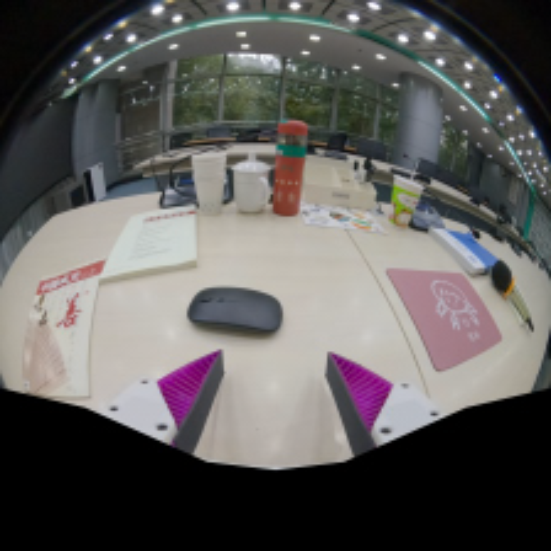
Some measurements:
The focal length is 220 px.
### How far away from the viewer does the point at (225, 94) sit?
[A] 1167 cm
[B] 188 cm
[C] 345 cm
[D] 635 cm
C

### How far away from the viewer does the point at (259, 446) sit?
[A] 14 cm
[B] 6 cm
[C] 30 cm
[D] 64 cm
A

### How far away from the viewer does the point at (291, 141) sit?
[A] 39 cm
[B] 114 cm
[C] 67 cm
A

### How far away from the viewer does the point at (195, 274) sit?
[A] 9 cm
[B] 17 cm
[C] 31 cm
C

